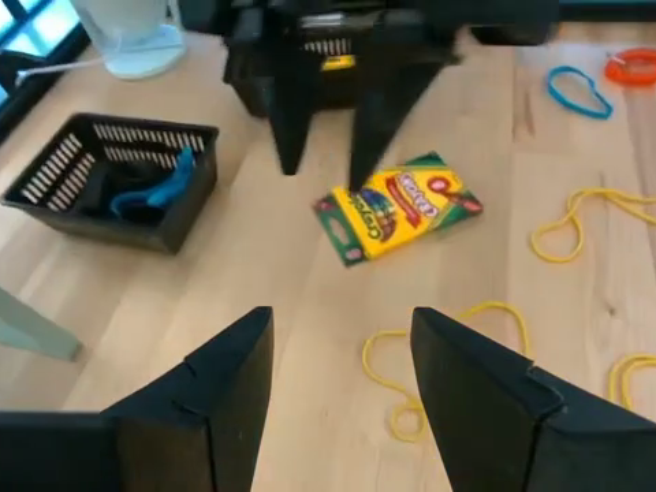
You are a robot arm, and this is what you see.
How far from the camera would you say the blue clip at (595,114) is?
391 mm.
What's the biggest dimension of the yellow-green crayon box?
116 mm.
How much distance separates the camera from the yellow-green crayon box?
352 mm.
